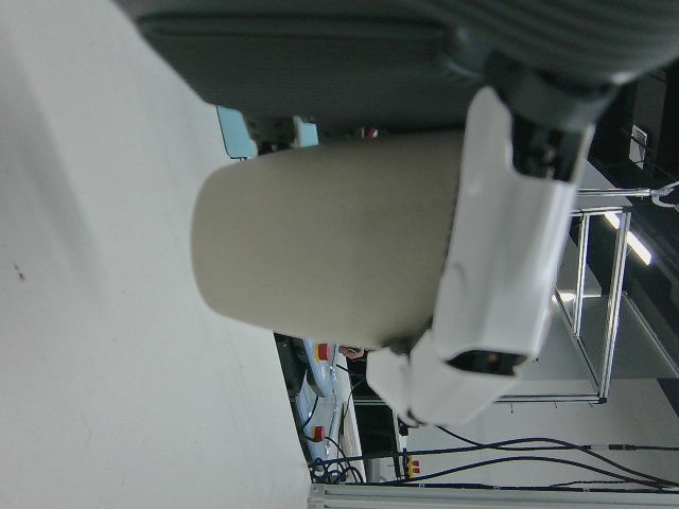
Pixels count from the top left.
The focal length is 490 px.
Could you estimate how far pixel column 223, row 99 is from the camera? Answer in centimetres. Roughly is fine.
10 centimeters
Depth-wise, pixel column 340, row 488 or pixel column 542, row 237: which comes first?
pixel column 542, row 237
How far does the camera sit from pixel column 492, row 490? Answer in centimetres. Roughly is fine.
71 centimeters
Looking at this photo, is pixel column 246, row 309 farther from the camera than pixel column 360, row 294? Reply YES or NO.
YES
